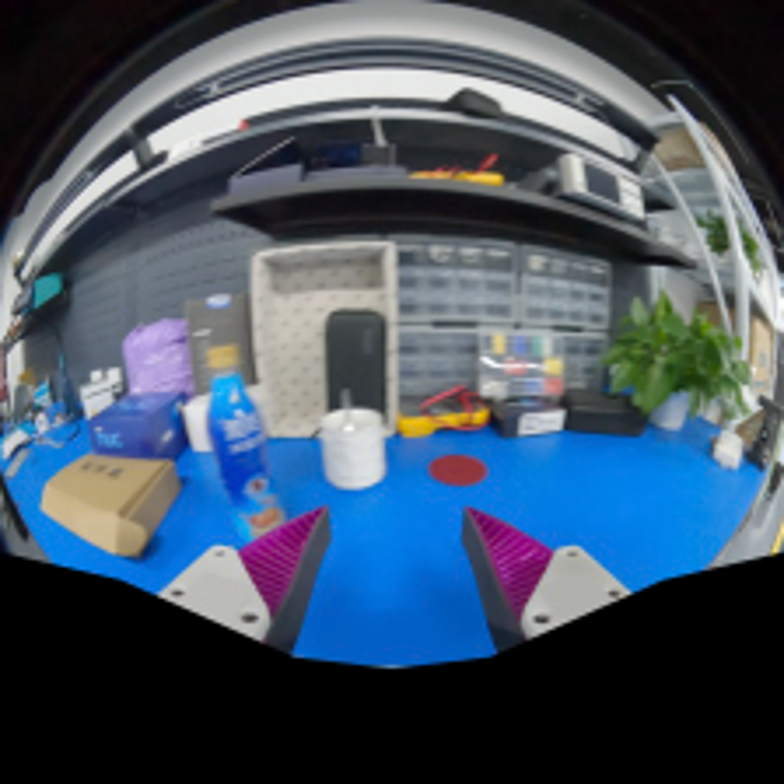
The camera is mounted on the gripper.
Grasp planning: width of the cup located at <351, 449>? 84 mm
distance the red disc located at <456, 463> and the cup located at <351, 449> 178 mm
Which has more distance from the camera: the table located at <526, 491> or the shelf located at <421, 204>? the shelf
